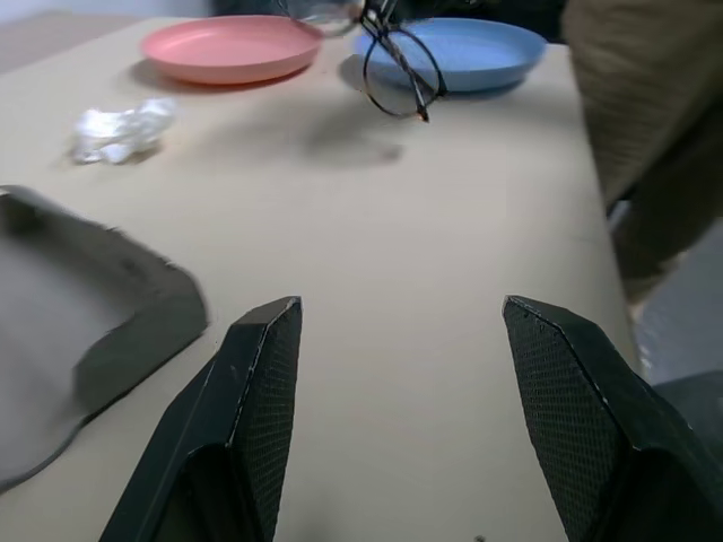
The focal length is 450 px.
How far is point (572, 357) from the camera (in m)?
0.072
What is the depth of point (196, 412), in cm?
6.4
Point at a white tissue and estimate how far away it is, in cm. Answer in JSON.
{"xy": [106, 136], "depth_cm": 32.4}
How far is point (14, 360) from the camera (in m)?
0.182
